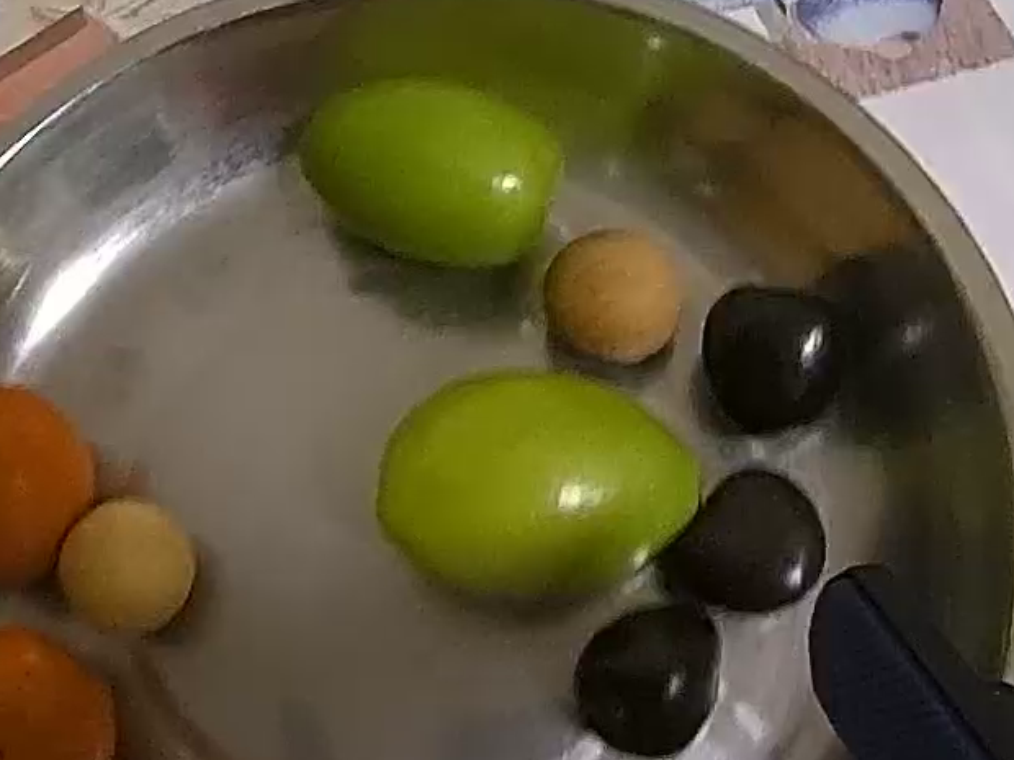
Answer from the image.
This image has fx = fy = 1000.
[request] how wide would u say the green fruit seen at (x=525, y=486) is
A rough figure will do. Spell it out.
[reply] thirty-eight millimetres
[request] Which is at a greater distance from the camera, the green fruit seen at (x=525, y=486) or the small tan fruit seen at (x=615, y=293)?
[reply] the small tan fruit
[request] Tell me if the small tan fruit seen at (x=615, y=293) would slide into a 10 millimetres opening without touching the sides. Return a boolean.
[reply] false
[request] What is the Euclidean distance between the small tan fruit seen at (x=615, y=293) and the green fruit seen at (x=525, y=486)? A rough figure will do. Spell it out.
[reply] forty-five millimetres
